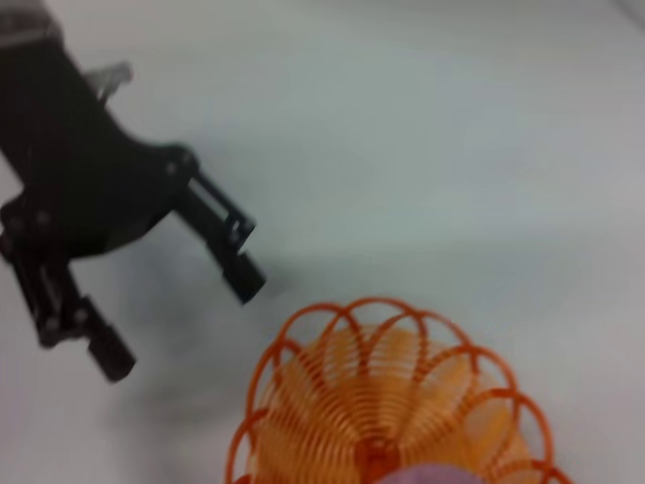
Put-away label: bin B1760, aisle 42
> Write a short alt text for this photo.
Black gripper near an orange basket
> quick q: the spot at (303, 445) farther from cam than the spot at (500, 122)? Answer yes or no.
No.
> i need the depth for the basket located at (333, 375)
0.274 m.
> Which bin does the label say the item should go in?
It should go in bin B1760.
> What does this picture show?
A blurry view of a black two-fingered gripper over a pale surface, with an orange woven basket at the bottom and part of something purple in front of it.
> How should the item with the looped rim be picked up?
Grip it gently by the rim so the loops don't bend or snap.
